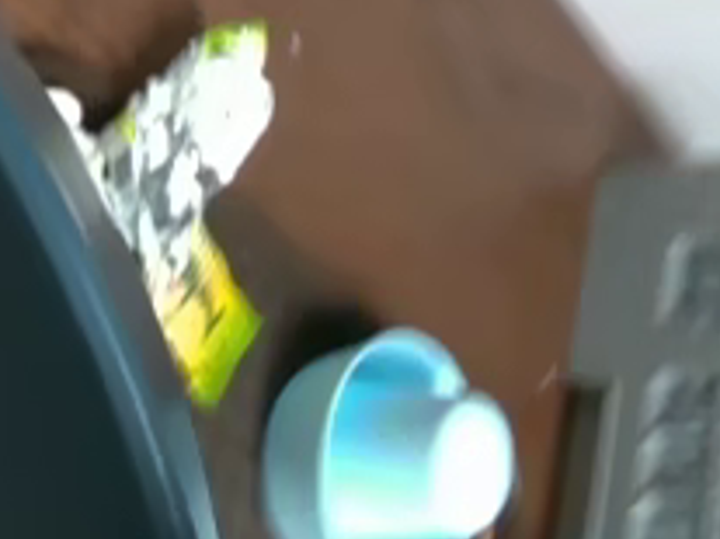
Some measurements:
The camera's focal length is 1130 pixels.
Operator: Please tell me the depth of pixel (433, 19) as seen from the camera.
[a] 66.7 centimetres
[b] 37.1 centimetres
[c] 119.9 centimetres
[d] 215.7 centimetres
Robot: a
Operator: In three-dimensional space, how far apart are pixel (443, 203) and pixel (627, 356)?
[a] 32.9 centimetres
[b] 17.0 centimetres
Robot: b
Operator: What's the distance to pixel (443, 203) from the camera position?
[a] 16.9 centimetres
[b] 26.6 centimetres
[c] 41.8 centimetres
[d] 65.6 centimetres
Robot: d
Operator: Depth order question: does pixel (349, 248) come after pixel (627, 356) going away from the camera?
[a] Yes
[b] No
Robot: b
